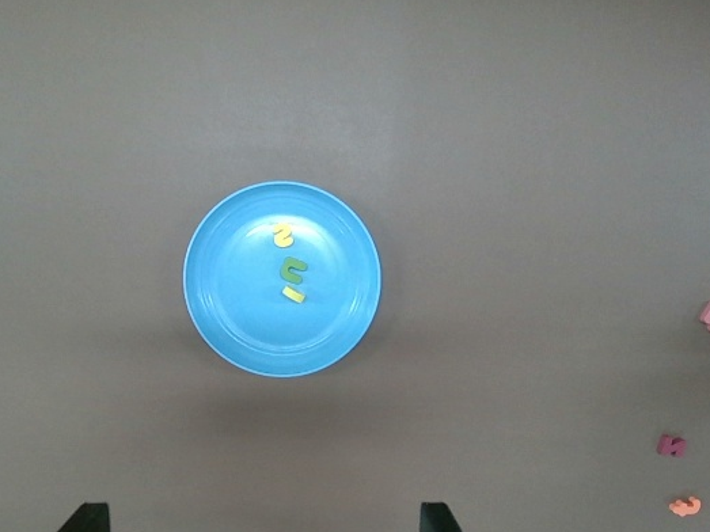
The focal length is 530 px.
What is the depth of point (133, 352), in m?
0.563
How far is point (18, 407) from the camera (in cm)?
57.4
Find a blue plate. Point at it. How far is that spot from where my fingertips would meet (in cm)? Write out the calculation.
Where the fingertips would meet: at (267, 514), depth ≈ 16.4 cm
Blue plate: at (283, 262), depth ≈ 53.8 cm
Forward = object depth - fingertip depth = 53.8 - 16.4 = 37.4 cm
Right of the fingertips ≈ -0.7 cm
Down from the fingertips ≈ -11.6 cm
Distance = √(forward² + right² + down²) = √(37.4² + (-0.7)² + (-11.6)²) = 39.2 cm
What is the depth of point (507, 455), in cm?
58.7
